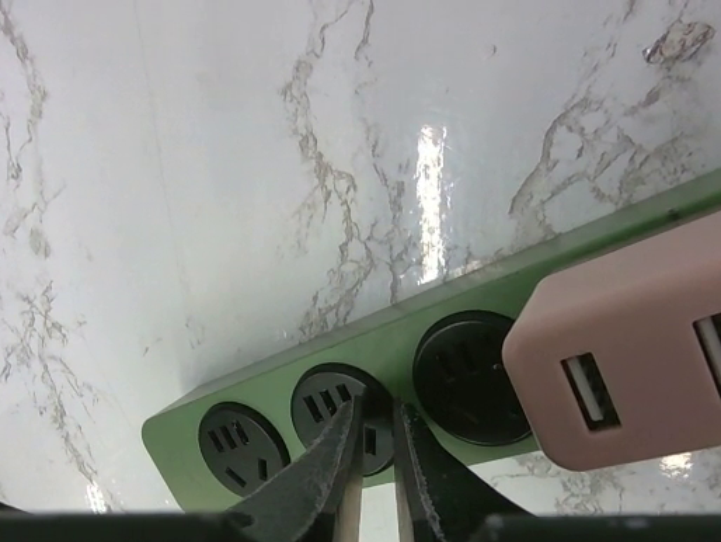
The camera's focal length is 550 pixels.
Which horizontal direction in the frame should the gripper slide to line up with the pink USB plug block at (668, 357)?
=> right
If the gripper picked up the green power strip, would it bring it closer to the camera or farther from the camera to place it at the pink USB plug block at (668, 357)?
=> closer
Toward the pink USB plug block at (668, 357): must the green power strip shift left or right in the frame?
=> right
